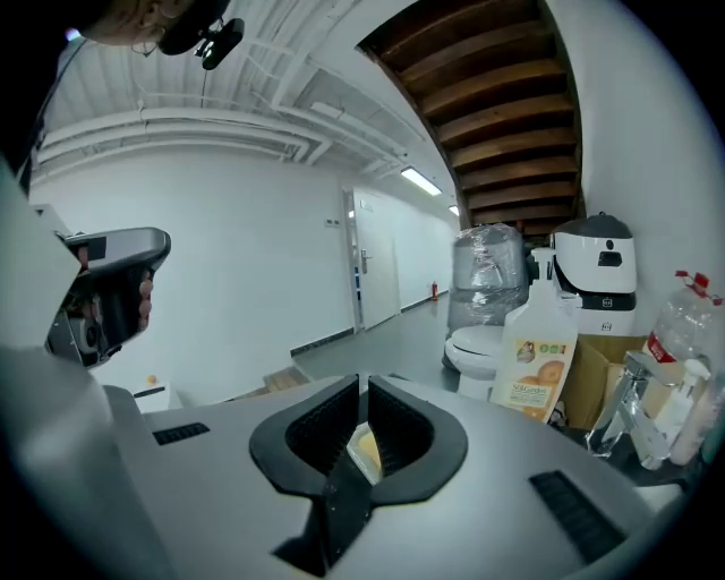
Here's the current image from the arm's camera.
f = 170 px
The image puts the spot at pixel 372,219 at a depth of 8ft.
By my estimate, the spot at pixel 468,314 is 4ft from the camera.
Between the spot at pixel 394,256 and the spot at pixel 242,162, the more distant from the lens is the spot at pixel 394,256.
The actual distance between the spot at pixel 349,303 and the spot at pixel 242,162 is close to 7ft.
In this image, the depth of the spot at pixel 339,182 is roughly 7ft.
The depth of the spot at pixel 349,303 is 8ft.
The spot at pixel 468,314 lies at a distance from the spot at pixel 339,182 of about 7ft.
